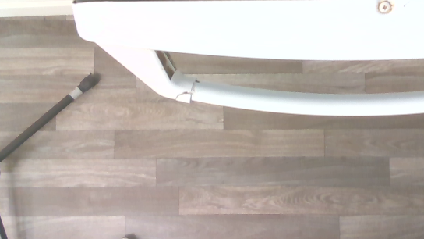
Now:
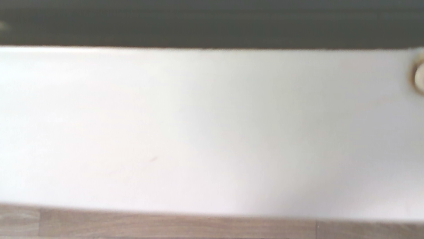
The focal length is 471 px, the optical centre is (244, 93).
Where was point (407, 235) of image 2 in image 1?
[394, 151]
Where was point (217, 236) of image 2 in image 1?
[249, 156]
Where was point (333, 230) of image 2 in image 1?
[337, 149]
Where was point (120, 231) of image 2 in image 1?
[174, 154]
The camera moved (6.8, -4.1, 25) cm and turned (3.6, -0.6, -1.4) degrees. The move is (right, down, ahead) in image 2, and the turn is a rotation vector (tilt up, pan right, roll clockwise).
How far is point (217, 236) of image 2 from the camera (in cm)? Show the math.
Same point in image 1: (249, 156)
Lens distortion: small
With the camera's turn undone = (249, 156) rotated by (-3.6, 0.6, 1.4) degrees = (252, 187)
Parallax in y = 187 − 236 = -49 px
Pixels from centre = 187 − 93 = 94 px
Depth = (focal length × move down − pixels from centre × move ahead) / parallax = (471 × (-4.1) − 94 × 25) / (-49) = (-1931.1 − 2350) / (-49) = -4281.1 / (-49) = 87.4 cm
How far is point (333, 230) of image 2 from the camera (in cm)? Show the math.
Same point in image 1: (337, 149)
Lens distortion: small
With the camera's turn undone = (337, 149) rotated by (-3.6, 0.6, 1.4) degrees = (341, 182)
Parallax in y = 182 − 230 = -48 px
Pixels from centre = 182 − 93 = 89 px
Depth = (focal length × move down − pixels from centre × move ahead) / parallax = (471 × (-4.1) − 89 × 25) / (-48) = (-1931.1 − 2225) / (-48) = -4156.1 / (-48) = 86.6 cm
